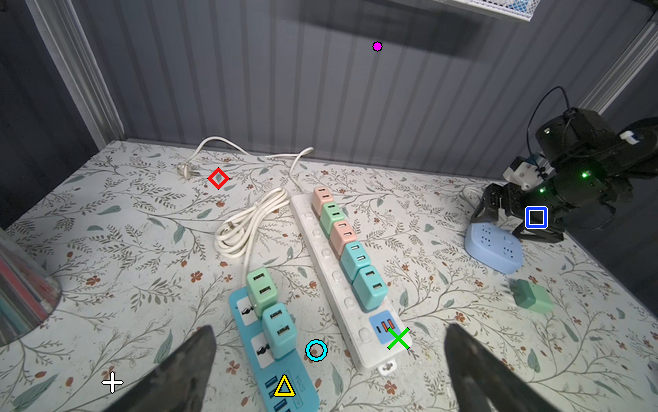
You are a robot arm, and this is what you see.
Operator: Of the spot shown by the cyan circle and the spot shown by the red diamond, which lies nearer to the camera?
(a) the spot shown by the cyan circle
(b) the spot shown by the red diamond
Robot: a
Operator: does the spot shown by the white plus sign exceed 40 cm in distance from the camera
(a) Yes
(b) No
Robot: b
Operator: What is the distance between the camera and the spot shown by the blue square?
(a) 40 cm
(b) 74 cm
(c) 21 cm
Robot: a
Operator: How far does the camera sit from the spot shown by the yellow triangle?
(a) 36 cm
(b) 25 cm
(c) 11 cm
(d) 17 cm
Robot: b
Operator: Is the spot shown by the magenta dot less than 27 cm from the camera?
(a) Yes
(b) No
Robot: b
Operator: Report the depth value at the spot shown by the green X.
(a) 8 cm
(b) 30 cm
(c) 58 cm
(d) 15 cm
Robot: b
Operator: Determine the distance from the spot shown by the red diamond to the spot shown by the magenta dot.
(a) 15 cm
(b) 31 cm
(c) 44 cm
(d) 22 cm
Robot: c
